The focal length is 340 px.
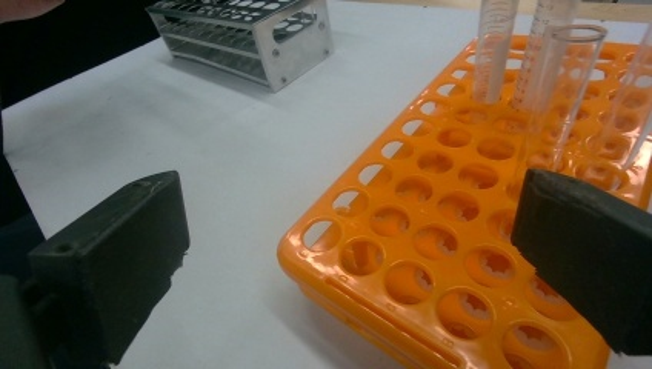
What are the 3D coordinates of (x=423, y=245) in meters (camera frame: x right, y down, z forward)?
(0.042, 0.026, 0.143)

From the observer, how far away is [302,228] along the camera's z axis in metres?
0.160

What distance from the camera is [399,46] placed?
1.259 ft

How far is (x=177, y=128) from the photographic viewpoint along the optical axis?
350 millimetres

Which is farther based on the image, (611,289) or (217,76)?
(217,76)

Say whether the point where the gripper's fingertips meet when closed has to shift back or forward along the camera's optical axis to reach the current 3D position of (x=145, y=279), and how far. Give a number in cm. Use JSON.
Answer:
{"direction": "back", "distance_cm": 4.4}

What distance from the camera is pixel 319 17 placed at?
0.367 meters

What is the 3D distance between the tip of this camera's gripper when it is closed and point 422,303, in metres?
0.048

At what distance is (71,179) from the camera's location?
0.322 m

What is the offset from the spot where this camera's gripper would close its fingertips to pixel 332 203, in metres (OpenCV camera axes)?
(-0.005, 0.003, 0.057)

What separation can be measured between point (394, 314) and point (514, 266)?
0.164 ft

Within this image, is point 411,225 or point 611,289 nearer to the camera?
point 611,289

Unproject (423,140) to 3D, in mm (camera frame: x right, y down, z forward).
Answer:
(55, -24, 187)

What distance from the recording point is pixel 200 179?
11.13 inches

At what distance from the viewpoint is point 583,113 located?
181 millimetres

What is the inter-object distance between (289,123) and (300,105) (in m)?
0.031

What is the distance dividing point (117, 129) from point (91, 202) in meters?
0.118

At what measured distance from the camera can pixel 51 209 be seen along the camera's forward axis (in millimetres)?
293

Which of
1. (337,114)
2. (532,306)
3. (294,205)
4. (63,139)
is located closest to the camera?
(532,306)

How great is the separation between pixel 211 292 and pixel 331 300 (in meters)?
0.098

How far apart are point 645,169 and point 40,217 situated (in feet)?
1.363

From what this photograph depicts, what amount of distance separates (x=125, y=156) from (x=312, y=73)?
21.6 centimetres

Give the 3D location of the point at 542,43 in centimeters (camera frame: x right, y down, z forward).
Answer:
(10.5, -6.8, 16.0)

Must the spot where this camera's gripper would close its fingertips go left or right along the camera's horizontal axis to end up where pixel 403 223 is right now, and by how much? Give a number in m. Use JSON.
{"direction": "right", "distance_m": 0.027}

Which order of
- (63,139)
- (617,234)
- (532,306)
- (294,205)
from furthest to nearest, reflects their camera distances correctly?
(63,139)
(294,205)
(532,306)
(617,234)

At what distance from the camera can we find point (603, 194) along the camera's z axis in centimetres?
6.9
